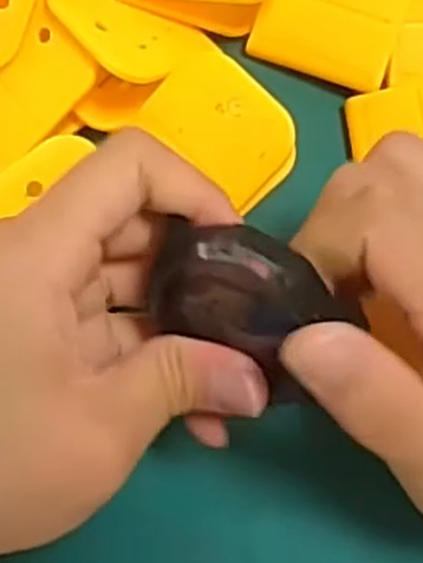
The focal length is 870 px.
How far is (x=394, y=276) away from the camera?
19.8 cm

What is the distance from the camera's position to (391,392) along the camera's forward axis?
0.639 ft

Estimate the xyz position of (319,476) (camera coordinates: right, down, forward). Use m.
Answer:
(0.032, 0.058, 0.266)

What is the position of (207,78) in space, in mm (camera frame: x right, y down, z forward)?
(-1, -65, 277)

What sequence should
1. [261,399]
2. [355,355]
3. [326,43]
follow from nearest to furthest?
[355,355] → [261,399] → [326,43]

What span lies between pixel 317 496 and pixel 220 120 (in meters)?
0.119

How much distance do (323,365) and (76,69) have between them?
137 mm

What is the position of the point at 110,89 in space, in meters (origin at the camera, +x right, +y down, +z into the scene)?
(-0.035, -0.066, 0.293)

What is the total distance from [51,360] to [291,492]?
4.08 inches

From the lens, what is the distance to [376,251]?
0.648ft

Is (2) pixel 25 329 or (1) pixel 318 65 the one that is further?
(1) pixel 318 65

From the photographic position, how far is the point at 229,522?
0.883ft

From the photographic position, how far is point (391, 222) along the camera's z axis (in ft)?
0.647

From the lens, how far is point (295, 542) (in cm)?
26.9

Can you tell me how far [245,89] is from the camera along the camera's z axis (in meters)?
0.274

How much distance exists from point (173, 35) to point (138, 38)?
15 millimetres

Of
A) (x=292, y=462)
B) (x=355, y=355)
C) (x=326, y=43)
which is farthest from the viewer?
(x=326, y=43)

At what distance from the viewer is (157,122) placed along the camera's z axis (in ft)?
0.916

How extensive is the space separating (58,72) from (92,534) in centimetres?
14.5

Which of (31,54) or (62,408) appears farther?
(31,54)

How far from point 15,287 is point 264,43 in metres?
0.150

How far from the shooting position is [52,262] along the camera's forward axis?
0.196 m

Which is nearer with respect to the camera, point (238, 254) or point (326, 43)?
point (238, 254)
